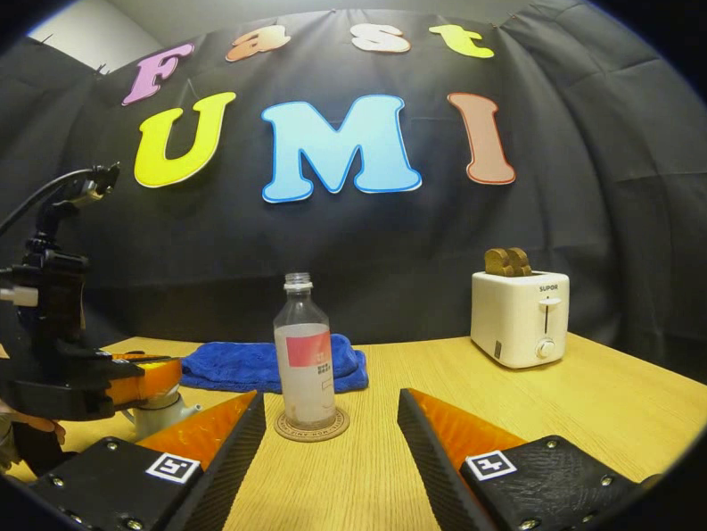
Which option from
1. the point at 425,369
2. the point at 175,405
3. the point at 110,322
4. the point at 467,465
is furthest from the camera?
the point at 110,322

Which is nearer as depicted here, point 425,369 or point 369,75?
point 425,369

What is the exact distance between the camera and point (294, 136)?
614 millimetres

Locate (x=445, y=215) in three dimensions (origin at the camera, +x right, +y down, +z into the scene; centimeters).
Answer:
(21.0, -12.9, 61.9)

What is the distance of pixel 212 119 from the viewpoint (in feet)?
2.04

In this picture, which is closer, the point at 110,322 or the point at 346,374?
the point at 346,374

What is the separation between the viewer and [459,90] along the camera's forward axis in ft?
2.06

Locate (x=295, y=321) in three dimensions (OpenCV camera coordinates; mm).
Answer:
(-58, 64, 278)

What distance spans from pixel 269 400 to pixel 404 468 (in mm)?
239

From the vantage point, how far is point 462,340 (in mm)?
589

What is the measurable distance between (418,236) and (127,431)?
2.198 feet

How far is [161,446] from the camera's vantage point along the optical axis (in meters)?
0.07

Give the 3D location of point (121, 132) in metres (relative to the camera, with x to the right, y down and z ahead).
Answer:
(-0.687, -0.474, 0.561)

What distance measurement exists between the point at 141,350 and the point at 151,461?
26.86 inches

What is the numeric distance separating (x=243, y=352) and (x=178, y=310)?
30.3 cm

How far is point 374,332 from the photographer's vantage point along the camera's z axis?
624 millimetres

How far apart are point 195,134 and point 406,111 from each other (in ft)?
1.88

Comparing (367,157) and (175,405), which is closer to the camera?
(175,405)

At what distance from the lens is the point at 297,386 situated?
0.903 feet

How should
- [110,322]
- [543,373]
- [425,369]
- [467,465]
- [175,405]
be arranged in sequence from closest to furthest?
[467,465] → [175,405] → [543,373] → [425,369] → [110,322]

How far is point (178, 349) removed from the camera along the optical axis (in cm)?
56.9

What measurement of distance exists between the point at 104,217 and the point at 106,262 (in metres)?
0.15

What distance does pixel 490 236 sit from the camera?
0.62 metres
